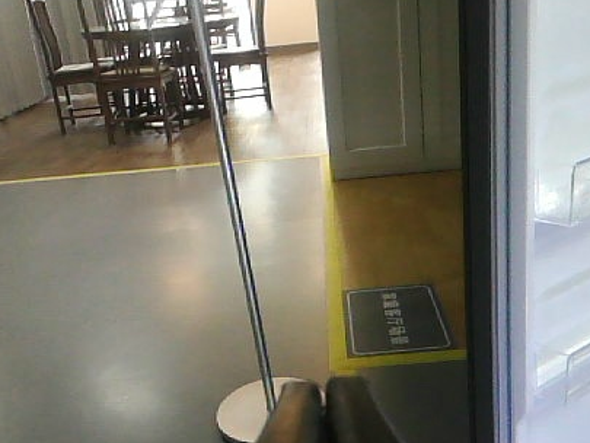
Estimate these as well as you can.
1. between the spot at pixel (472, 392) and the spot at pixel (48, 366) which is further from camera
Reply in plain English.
The spot at pixel (48, 366) lies farther out.
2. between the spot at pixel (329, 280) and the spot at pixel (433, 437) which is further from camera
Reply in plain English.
The spot at pixel (329, 280) lies farther out.
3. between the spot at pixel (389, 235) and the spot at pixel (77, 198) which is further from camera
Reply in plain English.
The spot at pixel (77, 198) lies farther out.
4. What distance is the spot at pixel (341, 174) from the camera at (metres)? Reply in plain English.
That's 3.85 meters.
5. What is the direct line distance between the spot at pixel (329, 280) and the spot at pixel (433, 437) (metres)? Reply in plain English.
It's about 0.97 meters.
